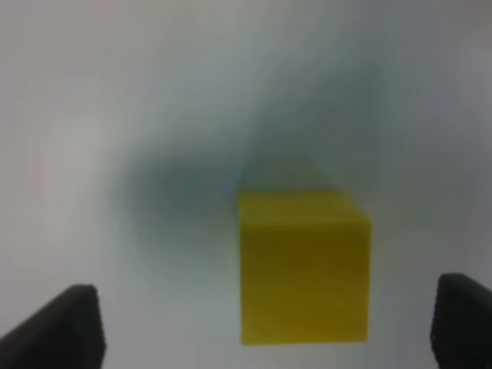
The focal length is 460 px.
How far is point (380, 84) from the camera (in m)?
0.170
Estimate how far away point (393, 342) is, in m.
0.193
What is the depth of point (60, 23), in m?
0.156
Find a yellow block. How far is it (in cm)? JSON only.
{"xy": [306, 238], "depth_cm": 13.8}
